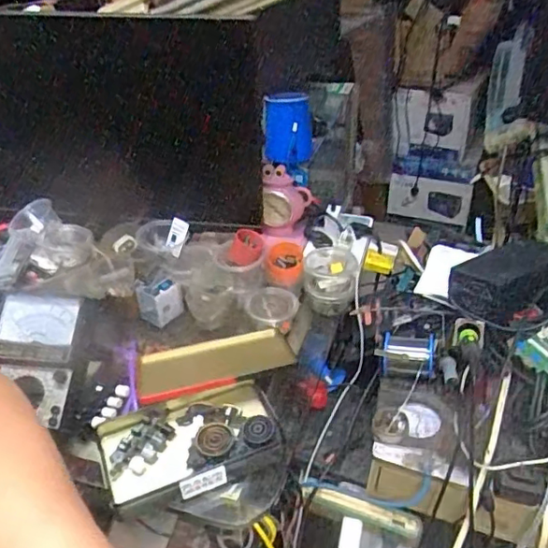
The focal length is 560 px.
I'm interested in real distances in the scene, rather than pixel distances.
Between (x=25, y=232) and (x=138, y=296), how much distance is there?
0.224 meters

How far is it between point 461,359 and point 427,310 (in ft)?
0.349

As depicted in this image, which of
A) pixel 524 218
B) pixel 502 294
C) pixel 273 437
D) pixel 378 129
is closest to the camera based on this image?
pixel 273 437

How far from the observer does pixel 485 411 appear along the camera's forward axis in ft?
2.319

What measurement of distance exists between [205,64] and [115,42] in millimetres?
142

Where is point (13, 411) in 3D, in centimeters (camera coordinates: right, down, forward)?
(-16.2, 8.6, 35.0)

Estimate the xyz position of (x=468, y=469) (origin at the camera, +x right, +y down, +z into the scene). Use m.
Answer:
(0.236, 0.239, 0.687)

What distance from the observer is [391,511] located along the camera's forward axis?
764 millimetres

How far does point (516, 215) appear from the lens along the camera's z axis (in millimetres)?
1412

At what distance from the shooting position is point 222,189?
0.987 m

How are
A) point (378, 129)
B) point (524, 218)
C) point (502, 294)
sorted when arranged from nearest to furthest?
point (502, 294), point (524, 218), point (378, 129)

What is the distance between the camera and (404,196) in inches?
105.84

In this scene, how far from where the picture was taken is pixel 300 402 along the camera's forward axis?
0.872m

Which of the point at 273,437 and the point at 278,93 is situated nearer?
the point at 273,437

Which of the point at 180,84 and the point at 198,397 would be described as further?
the point at 180,84

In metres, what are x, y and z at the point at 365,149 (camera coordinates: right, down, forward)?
(0.345, -0.472, 2.130)

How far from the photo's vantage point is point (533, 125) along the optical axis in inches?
52.38

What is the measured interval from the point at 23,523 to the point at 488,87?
2278 millimetres

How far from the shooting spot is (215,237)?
3.139 feet

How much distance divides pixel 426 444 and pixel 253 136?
1.768 ft

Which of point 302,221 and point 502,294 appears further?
point 302,221

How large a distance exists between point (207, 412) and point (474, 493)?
1.092 ft

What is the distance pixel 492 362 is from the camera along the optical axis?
0.727m
